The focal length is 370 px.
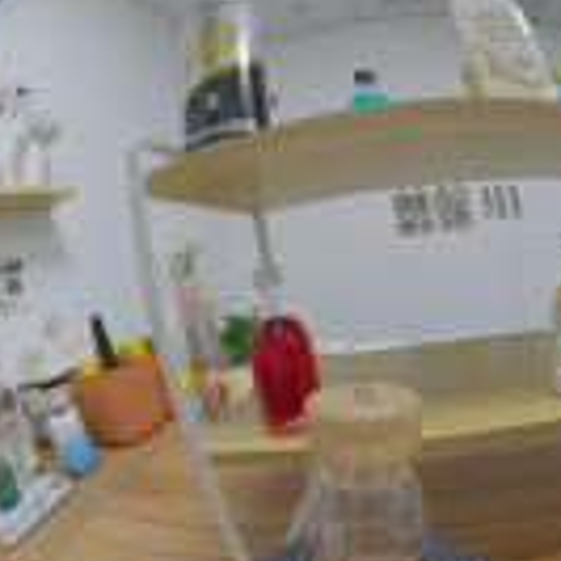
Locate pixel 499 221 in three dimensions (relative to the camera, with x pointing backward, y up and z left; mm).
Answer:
(-1734, 374, -1152)

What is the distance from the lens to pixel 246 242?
2180mm

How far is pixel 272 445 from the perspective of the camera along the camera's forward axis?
19.7cm

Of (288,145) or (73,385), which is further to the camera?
(73,385)

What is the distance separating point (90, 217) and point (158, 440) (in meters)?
0.814

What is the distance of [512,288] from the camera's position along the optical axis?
1735 millimetres

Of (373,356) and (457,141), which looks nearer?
(457,141)

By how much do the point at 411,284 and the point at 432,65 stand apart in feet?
4.459

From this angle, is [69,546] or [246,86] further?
[69,546]

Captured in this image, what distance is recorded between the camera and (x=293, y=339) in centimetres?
20.6

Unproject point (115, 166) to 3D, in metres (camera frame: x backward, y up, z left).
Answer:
(-1.251, 0.456, 0.636)

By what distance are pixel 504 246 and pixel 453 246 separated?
0.289 meters

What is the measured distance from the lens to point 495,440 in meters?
0.152

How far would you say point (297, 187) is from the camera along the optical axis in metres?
0.288

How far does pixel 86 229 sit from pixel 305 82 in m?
1.575

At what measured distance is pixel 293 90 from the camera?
2044mm

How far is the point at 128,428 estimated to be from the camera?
625 millimetres
